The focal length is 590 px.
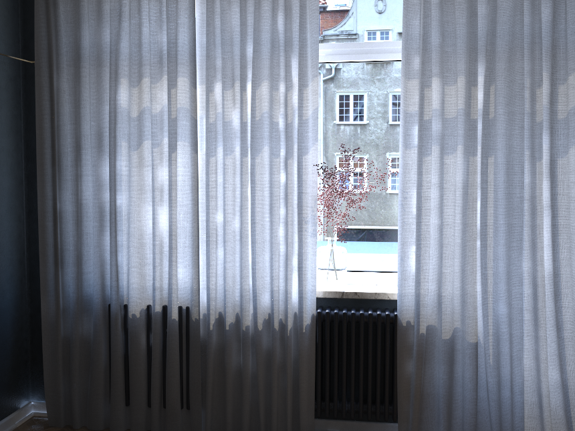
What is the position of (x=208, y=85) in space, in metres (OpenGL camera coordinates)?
(-0.42, 0.70, -3.18)

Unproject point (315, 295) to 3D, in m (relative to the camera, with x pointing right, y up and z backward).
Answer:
(0.15, -0.44, -3.24)

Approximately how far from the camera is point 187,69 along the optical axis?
3.26 meters

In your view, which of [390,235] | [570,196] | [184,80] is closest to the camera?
[570,196]

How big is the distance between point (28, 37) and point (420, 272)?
2659 millimetres

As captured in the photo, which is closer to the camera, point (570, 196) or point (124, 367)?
point (570, 196)

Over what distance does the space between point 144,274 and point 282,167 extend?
3.28 feet

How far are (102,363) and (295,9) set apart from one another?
2.26m

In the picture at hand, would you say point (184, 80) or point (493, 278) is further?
point (184, 80)

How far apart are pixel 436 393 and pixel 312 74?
182 centimetres

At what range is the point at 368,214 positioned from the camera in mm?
3538

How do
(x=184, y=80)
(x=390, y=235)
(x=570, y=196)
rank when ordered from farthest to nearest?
(x=390, y=235) > (x=184, y=80) > (x=570, y=196)

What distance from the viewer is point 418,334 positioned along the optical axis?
3.11 m

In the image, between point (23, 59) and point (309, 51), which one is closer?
point (309, 51)

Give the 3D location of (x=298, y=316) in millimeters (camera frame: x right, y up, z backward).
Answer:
(59, -544, -3189)

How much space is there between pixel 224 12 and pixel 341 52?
74 cm

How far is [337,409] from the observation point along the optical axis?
325 centimetres

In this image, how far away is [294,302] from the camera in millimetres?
3240

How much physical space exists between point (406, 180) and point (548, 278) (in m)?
0.87

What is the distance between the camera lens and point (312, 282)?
10.6ft

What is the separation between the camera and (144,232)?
3347 mm

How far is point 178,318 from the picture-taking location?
334 cm

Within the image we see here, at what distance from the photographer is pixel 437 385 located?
3.14 metres
